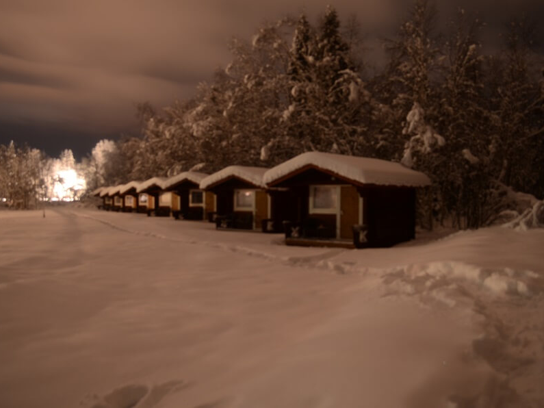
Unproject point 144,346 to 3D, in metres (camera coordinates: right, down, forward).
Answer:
(-1.65, 1.85, 5.19)

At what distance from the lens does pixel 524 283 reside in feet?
19.9

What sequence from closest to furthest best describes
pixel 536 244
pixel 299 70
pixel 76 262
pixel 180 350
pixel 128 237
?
pixel 180 350
pixel 536 244
pixel 76 262
pixel 128 237
pixel 299 70

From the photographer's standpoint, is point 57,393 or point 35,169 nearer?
point 57,393

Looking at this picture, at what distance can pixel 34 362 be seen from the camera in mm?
4733

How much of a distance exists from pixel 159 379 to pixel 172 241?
39.1 ft

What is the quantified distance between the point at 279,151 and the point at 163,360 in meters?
23.6

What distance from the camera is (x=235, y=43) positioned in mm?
29760

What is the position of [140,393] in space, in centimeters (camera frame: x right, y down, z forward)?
(-135, 194, 411)

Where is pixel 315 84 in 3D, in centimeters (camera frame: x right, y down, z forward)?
(274, -749, 2529)

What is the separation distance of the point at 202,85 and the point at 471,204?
2589cm

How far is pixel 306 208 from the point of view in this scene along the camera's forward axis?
55.5 ft

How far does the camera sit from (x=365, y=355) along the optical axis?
13.7ft

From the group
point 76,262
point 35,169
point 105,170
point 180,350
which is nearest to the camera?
point 180,350

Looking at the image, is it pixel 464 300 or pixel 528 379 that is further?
pixel 464 300

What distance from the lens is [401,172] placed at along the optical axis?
53.5 feet

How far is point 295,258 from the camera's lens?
11.7 meters

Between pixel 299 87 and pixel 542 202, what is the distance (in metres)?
16.4

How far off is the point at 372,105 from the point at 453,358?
22.4 m

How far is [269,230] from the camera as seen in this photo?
20907mm

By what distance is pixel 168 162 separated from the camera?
4213 centimetres

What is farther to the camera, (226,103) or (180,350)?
(226,103)

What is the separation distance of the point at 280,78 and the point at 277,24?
3.46 m
